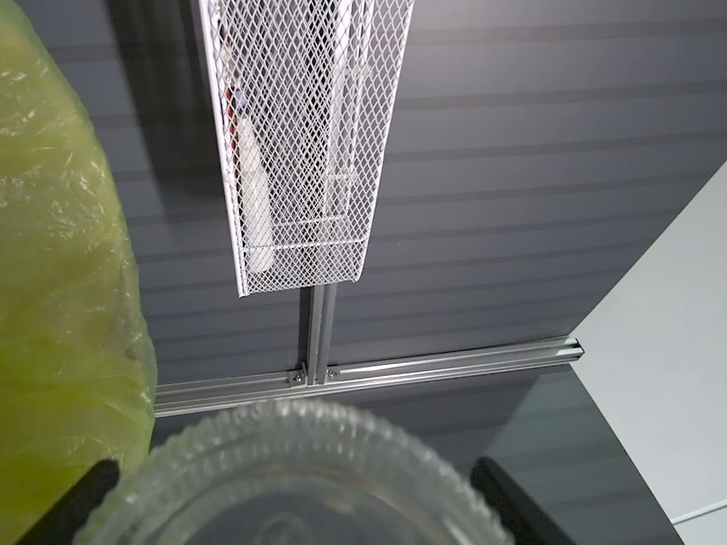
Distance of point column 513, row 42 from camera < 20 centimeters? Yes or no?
No
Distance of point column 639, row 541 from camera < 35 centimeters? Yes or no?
No
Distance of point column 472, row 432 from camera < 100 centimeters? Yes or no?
Yes
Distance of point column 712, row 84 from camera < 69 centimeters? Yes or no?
Yes
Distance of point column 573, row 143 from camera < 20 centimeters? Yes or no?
No
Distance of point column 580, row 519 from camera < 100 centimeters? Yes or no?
Yes
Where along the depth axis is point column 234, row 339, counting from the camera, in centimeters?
~61.3 centimeters
